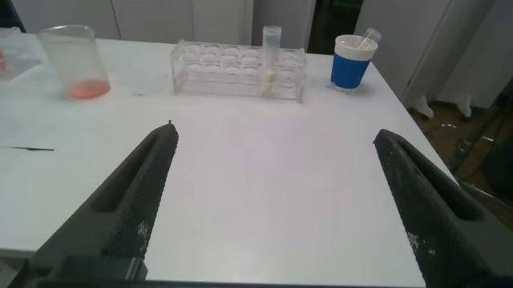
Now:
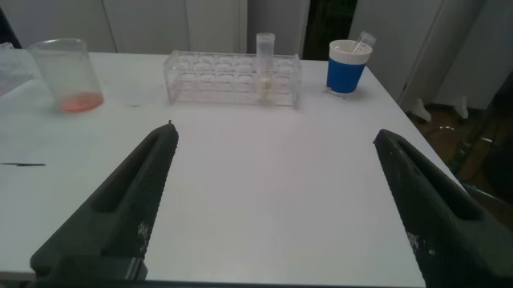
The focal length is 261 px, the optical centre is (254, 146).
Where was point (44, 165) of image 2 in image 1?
[53, 150]
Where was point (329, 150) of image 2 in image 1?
[330, 144]
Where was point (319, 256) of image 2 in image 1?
[317, 246]
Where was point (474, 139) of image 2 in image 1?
[475, 138]
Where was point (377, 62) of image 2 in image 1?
[382, 57]
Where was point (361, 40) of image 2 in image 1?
[367, 36]
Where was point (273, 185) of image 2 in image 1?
[275, 177]
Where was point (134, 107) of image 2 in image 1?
[140, 96]
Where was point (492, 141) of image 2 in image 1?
[493, 140]
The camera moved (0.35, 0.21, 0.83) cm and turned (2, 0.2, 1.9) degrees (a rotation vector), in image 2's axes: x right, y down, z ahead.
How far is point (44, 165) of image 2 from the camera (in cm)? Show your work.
In image 1: (53, 150)
Lens distortion: small
Without the rotation = (53, 150) rotated by (-2, -0.2, -1.9) degrees = (52, 166)
Disparity in x = 52 - 44 = 8 px, too small to triangulate
Estimated depth ≈ 35.1 cm
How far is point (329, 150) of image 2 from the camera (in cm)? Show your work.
In image 1: (330, 144)
Lens distortion: small
Without the rotation = (330, 144) rotated by (-2, -0.2, -1.9) degrees = (329, 151)
Disparity in y = 151 - 150 = 1 px, too small to triangulate
Estimated depth ≈ 38.9 cm
